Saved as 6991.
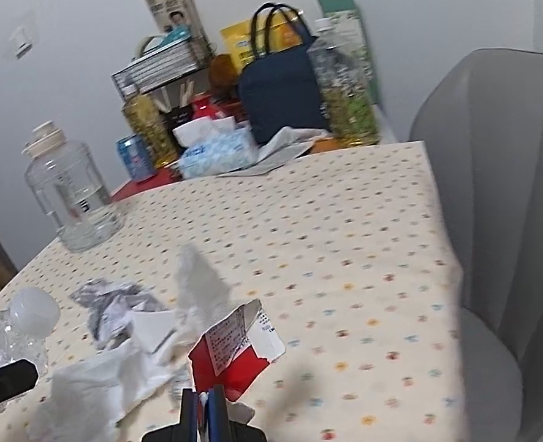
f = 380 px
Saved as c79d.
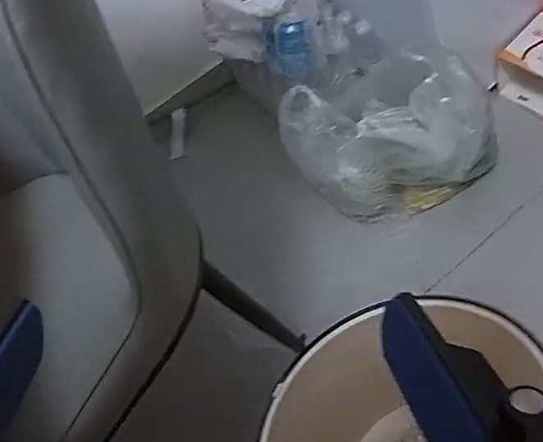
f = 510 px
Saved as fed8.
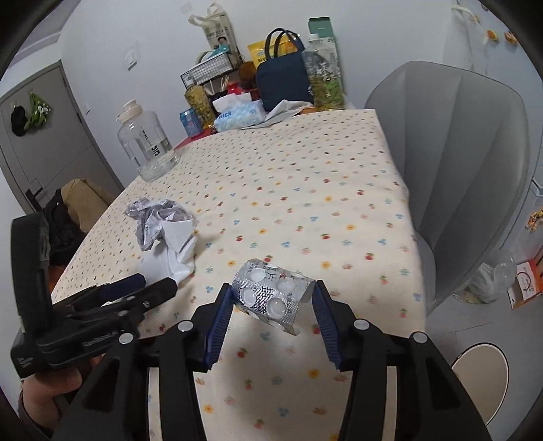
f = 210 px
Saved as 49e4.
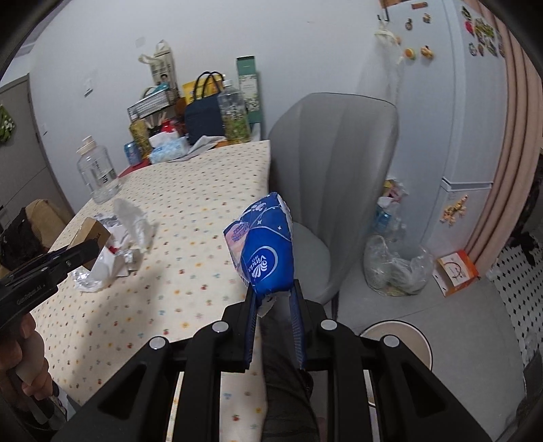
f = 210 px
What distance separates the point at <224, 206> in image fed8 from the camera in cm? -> I'd say 27.1 cm.
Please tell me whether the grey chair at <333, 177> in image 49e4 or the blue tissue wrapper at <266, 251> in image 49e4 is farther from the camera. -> The grey chair is the farther one.
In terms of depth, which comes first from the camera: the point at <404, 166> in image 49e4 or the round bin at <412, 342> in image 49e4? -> Pretty sure it's the round bin at <412, 342> in image 49e4.
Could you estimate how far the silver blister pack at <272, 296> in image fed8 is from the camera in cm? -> 10.9 cm.
